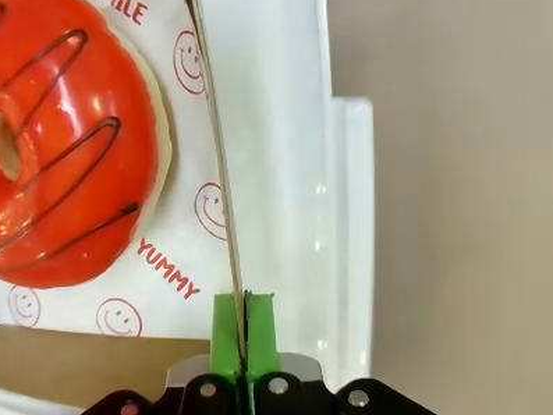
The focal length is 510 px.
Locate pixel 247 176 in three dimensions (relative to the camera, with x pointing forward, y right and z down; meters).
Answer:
(0.216, -0.012, -0.013)

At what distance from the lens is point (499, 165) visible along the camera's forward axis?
0.21m

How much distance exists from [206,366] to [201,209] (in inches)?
3.70

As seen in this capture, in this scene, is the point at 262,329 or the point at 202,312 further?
the point at 202,312

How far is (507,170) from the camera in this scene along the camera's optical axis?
8.30 inches

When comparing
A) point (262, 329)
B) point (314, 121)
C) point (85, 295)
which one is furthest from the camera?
point (85, 295)

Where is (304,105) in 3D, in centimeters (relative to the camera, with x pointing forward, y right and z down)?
(20.3, 1.2, -4.2)

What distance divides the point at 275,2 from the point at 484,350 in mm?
192

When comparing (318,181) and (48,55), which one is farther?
(318,181)

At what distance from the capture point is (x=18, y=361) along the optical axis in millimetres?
228

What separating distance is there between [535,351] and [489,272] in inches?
2.20

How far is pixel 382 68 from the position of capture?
20.7 cm

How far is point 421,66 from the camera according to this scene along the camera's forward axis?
204 mm

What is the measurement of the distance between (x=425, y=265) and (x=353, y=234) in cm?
4.9

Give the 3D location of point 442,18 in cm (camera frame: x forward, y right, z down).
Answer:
(19.8, 7.2, -7.9)

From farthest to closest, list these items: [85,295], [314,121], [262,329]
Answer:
[85,295] → [314,121] → [262,329]

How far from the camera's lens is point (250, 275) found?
0.23 metres

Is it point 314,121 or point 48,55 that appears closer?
point 48,55

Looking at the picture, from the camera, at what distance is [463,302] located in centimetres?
23.0

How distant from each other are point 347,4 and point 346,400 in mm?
162

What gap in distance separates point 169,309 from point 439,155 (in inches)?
5.42

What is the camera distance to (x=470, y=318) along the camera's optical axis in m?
0.23

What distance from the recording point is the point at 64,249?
0.17 meters
